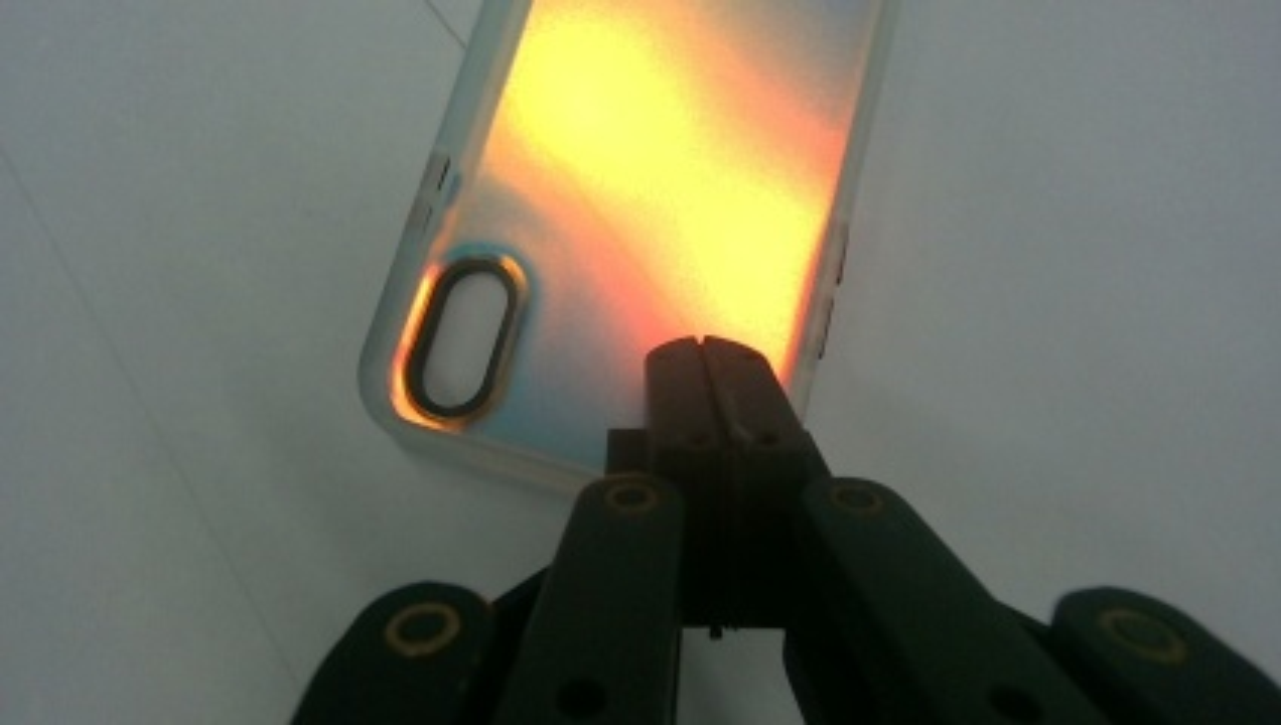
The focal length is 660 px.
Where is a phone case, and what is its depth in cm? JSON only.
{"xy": [638, 188], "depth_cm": 12.3}
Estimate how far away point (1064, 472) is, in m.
0.107
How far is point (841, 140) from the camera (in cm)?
12.1
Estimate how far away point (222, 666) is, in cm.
11.6
